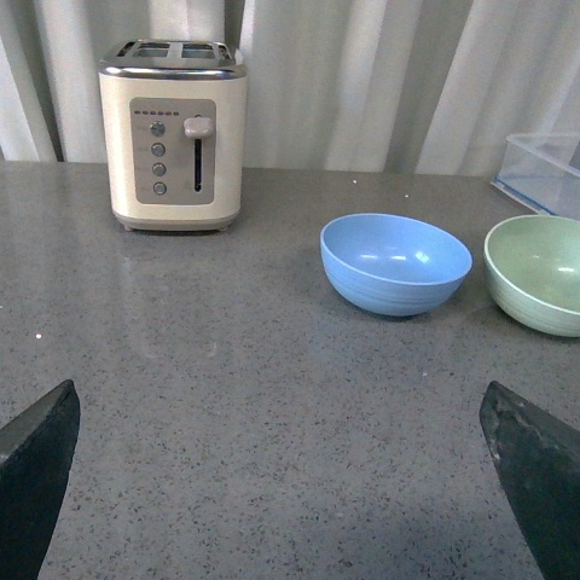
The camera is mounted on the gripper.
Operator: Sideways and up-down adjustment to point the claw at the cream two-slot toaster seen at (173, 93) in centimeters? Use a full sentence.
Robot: Aiming the tool tip at the cream two-slot toaster without moving forward requires 6.3 centimetres to the left and 0.8 centimetres up.
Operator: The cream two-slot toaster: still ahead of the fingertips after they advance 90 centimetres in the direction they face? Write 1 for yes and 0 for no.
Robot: 0
